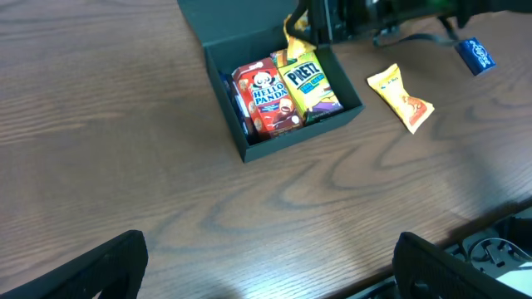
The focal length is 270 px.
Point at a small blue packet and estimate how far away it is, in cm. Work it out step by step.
Position in the image: (474, 53)
Opposite edges: (464, 40), (486, 70)
Apparent size = √((486 - 464)² + (70 - 40)²) = 37 px
Real size ≈ 7.8 cm
Depth = focal length · real size / apparent size = 270 · 7.8 / 37 = 56.9 cm
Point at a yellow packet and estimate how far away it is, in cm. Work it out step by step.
Position in the image: (412, 109)
Opposite edges: (381, 73), (423, 120)
Apparent size = √((423 - 381)² + (120 - 73)²) = 63 px
Real size ≈ 11.8 cm
Depth = focal length · real size / apparent size = 270 · 11.8 / 63 = 50.6 cm
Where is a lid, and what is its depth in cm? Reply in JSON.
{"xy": [222, 19], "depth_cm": 45.2}
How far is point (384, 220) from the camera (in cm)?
45.0
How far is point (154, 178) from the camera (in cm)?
42.6
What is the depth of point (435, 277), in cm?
7.2
